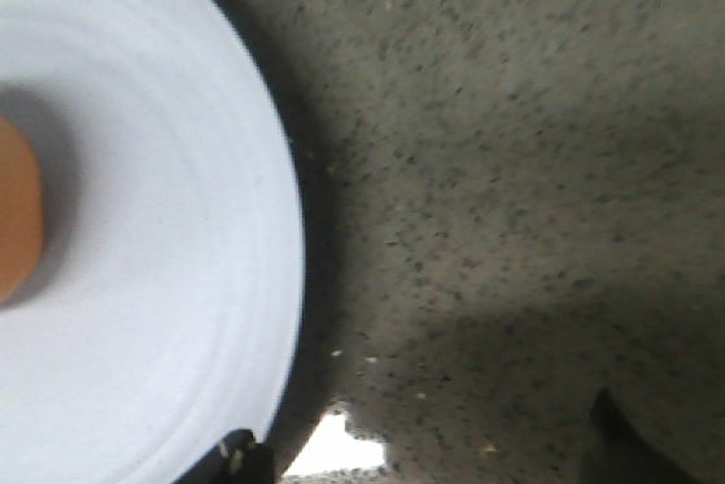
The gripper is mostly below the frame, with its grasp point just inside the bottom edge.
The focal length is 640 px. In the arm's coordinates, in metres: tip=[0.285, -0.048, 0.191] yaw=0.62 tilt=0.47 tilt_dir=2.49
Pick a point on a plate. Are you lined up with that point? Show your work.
Plate: pixel (148, 336)
Where the gripper would land: (464, 422)
Gap right in the picture ≈ -0.099 m
Gap up in the picture ≈ 0.029 m
Picture right, in the arm's axes = (cos(yaw), sin(yaw)) = (cos(0.62), sin(0.62)) = (0.814, 0.581)
Picture up, in the arm's axes = (-sin(yaw), cos(yaw)) = (-0.581, 0.814)
Move = gap right × picture right + gap up × picture up = -0.099 × (0.814, 0.581) + 0.029 × (-0.581, 0.814) = (-0.097, -0.034) m
Goal = tip + move = (0.285, -0.048) + (-0.097, -0.034) = (0.188, -0.082) m
Distance to move = √((-0.097)² + (-0.034)²) = 0.103 m
Lined up (within 0.02 m)? 0.103 ≥ 0.02, so no
